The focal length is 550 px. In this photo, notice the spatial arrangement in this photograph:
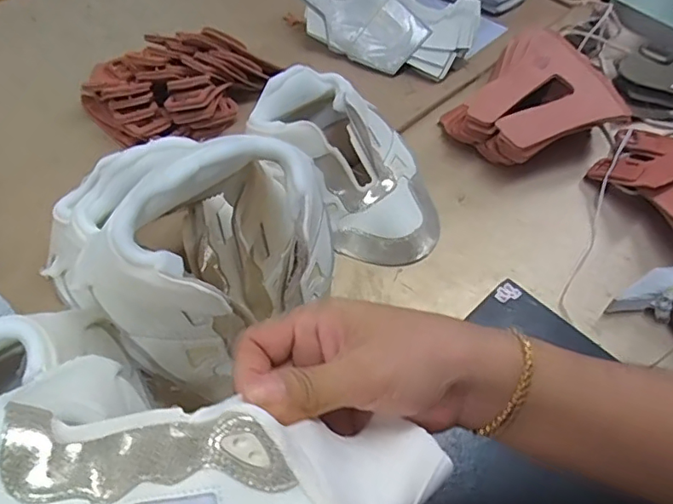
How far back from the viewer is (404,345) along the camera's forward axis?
0.243 m

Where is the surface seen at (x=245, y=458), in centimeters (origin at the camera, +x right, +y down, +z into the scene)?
(-3.3, 7.5, 20.1)

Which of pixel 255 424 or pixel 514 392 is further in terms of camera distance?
pixel 514 392

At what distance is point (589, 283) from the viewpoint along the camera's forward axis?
1.768 ft

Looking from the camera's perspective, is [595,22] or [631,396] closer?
[631,396]

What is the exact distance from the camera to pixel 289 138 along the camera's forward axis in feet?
1.711

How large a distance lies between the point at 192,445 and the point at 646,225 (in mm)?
546

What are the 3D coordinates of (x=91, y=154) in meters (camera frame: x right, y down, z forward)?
(-0.260, -0.104, 0.588)

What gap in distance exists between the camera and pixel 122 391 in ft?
1.038

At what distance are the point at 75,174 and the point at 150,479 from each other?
1.474 ft

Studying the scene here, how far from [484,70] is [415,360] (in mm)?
585

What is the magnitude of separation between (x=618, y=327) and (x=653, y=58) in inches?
15.19

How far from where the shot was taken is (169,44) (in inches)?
24.53

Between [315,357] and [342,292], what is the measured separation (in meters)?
0.258

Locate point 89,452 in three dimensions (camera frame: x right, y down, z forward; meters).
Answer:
(-0.095, 0.077, 0.213)

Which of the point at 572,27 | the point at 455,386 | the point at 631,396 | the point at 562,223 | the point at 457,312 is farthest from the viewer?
the point at 572,27

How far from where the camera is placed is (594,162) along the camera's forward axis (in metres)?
0.633

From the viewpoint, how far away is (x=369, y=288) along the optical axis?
51.8 cm

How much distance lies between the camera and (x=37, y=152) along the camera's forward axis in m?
0.588

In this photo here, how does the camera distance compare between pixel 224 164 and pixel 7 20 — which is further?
pixel 7 20

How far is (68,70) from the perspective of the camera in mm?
660

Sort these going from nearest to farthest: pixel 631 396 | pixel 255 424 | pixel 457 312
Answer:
pixel 255 424 < pixel 631 396 < pixel 457 312

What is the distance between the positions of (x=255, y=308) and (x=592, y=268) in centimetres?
33.8
